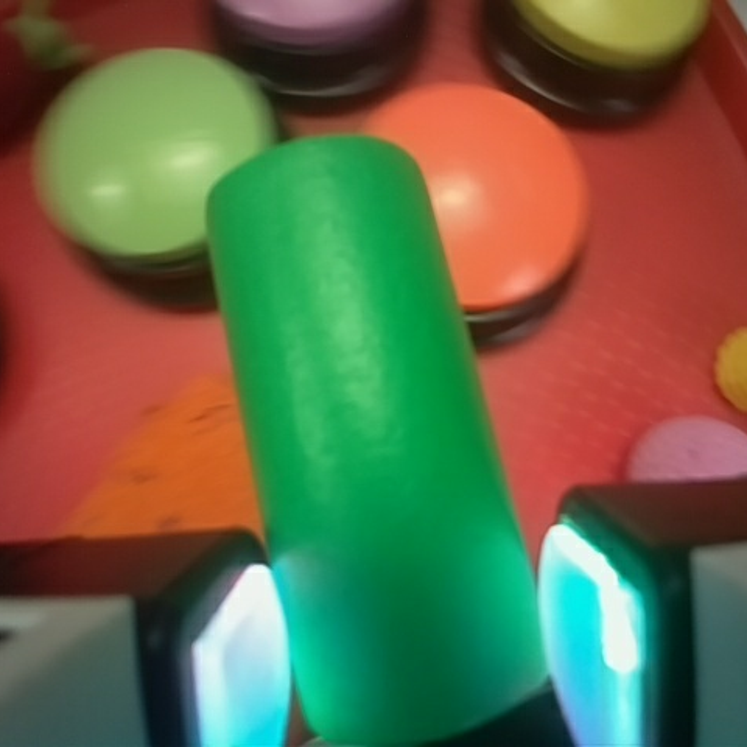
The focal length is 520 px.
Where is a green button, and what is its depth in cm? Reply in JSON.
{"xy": [151, 148], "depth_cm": 14.9}
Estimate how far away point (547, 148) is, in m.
0.16
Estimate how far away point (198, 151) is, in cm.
15.0
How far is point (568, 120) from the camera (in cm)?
19.5
